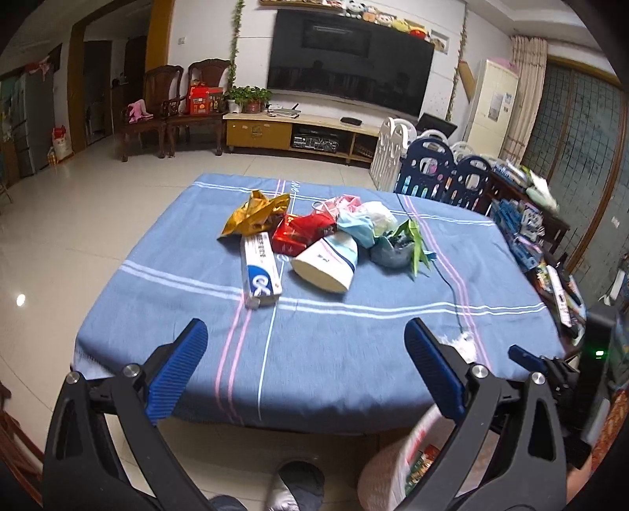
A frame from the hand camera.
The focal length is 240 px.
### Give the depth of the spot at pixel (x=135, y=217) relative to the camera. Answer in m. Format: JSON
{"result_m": 1.269}

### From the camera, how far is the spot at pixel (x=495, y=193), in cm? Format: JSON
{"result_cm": 124.9}

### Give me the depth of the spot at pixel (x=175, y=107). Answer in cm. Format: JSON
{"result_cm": 191.0}

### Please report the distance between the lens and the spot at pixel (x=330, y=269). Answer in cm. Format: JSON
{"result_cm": 33.4}

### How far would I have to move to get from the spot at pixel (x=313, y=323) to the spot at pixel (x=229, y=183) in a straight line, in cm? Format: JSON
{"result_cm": 44.0}

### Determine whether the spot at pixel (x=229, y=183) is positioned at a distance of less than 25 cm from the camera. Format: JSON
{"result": false}

